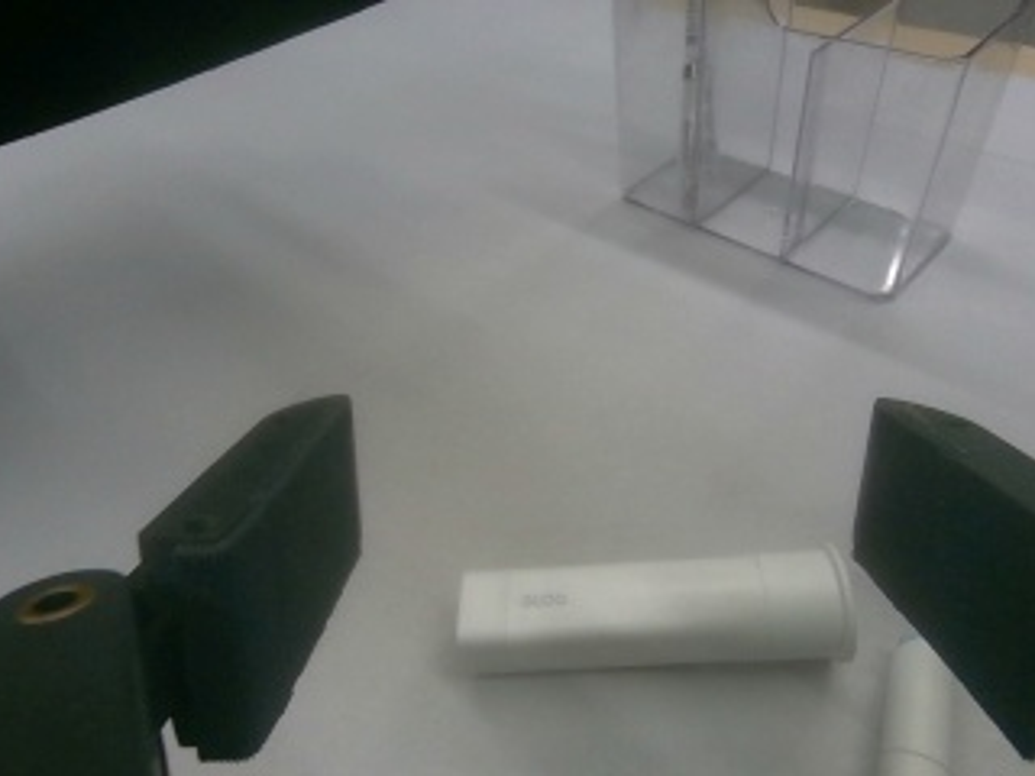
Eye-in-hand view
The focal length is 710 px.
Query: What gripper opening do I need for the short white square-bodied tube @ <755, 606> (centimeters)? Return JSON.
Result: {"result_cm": 2.2}
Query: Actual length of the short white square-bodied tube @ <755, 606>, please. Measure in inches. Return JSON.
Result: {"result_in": 3.4}
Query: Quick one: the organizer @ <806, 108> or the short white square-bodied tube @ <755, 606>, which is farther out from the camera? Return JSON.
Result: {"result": "organizer"}
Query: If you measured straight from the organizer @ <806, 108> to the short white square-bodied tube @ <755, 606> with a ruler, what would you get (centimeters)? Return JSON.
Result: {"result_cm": 16.2}
